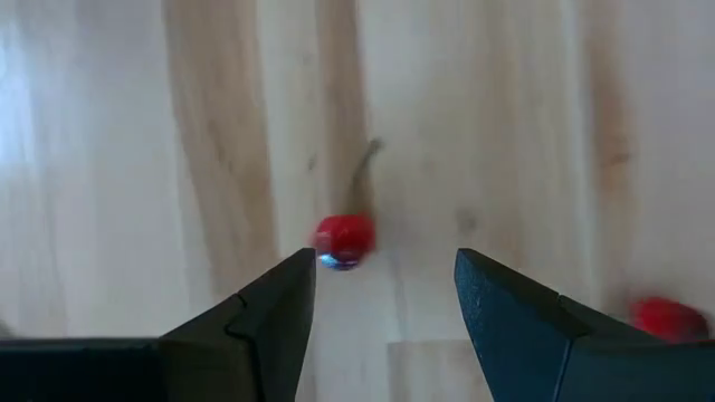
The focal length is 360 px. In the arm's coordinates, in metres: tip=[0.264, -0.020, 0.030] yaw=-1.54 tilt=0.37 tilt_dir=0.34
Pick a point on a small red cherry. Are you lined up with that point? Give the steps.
Small red cherry: pixel (343, 237)
Going straight down, the gripper lands at: (397, 249)
Error right in the image ≈ -0.022 m
Error up in the image ≈ 0.006 m
Image right, in the arm's axes = (cos(yaw), sin(yaw)) = (cos(-1.54), sin(-1.54)) = (0.031, -1.000)
Image up, in the arm's axes = (-sin(yaw), cos(yaw)) = (1.000, 0.031)
Move = error right × image right + error up × image up = -0.022 × (0.031, -1.000) + 0.006 × (1.000, 0.031) = (0.005, 0.022) m
Target = tip + move = (0.264, -0.020) + (0.005, 0.022) = (0.269, 0.002) m
Length of the move = √(0.005² + 0.022²) = 0.023 m
Lined up (within 0.02 m)? 0.023 ≥ 0.02, so no
